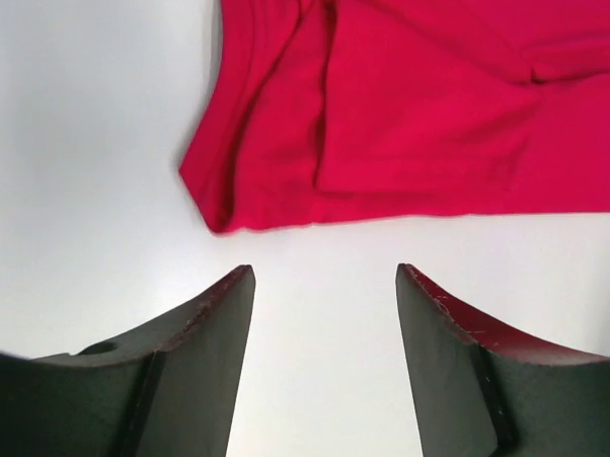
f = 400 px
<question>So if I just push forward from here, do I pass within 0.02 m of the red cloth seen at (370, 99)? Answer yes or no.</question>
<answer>no</answer>
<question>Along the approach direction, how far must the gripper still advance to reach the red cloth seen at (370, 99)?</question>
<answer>12.4 cm</answer>
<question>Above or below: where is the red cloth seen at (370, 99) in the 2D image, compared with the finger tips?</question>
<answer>above</answer>
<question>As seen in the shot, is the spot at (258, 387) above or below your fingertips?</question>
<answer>below</answer>
